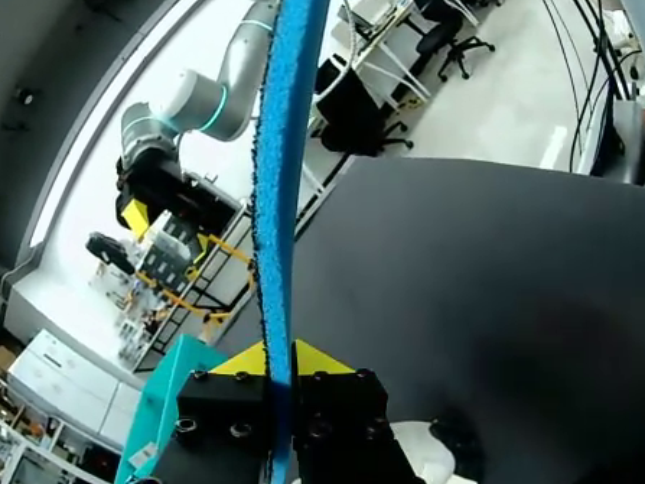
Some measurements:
Operator: Which one is more in the foreground, the point at (390, 236) or the point at (475, 3)? Tell me briefly.
Robot: The point at (390, 236), it seems.
Operator: Give an estimate of the distance between the point at (475, 3) and the point at (137, 16). I need it in cm. Tell me briefly.
Robot: My estimate is 407 centimeters.
Operator: Distance from the point at (123, 327) to the point at (373, 201) in cm? Tell me briefly.
Robot: Estimated: 358 centimeters.
Operator: Is the distance from the camera to the point at (137, 16) greater than the distance to the point at (123, 327)? Write 1 for yes and 0 for no.
Robot: 0
Operator: How far is the point at (91, 447) located from the point at (390, 236) in cm? Tell me briefly.
Robot: I get 321 centimeters.
Operator: Which object lies further away from the lens, the point at (214, 153) or the point at (373, 201)? Tell me briefly.
Robot: That would be the point at (214, 153).
Operator: Looking at this photo, what's the depth of the point at (91, 447) in cm? Tell me briefly.
Robot: The depth is 175 centimeters.
